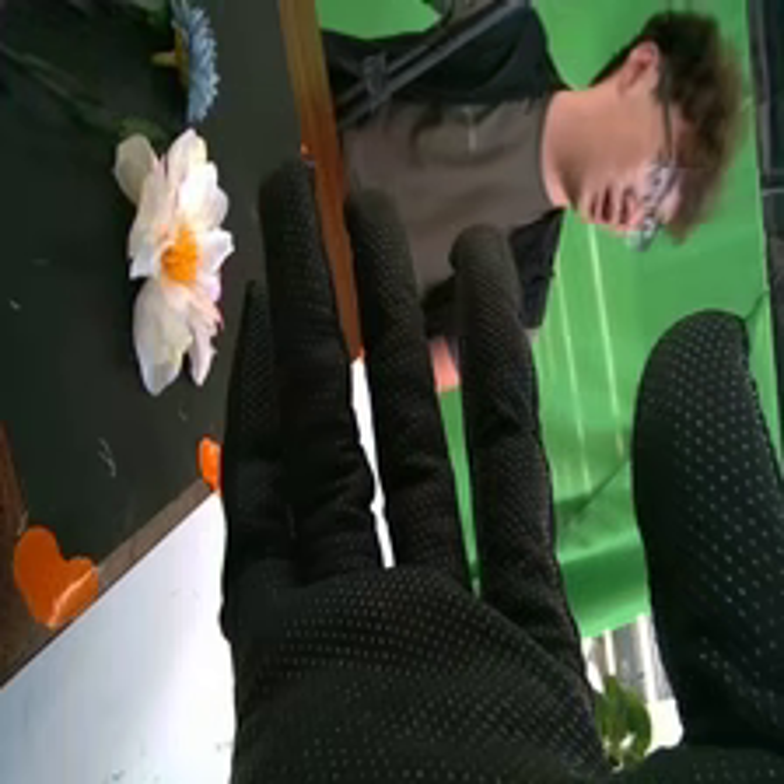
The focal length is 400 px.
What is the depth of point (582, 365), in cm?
140.2
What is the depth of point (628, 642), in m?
2.834
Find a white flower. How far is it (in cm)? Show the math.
Position in the image: (176, 239)
Endpoints: (130, 267), (224, 257)
Span in pixels = √((224 − 130)² + (267 − 257)²) = 95 px
Actual span ≈ 4.4 cm
Distance from the camera = focal length × actual span / span in pixels = 400 × 4.4 / 95 = 18.5 cm
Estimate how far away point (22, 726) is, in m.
0.119
